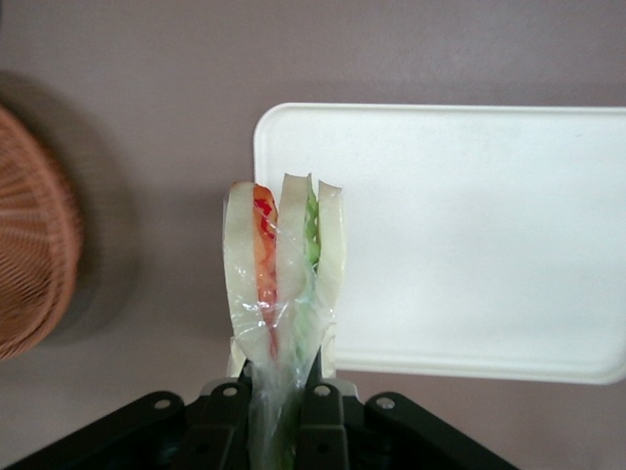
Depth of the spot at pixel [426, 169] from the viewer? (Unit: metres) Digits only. 0.345
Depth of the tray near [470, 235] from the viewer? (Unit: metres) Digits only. 0.360
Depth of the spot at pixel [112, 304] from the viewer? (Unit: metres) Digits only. 0.414
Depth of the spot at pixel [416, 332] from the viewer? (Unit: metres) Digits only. 0.394
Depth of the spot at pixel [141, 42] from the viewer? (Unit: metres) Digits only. 0.332
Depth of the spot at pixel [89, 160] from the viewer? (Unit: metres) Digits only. 0.367
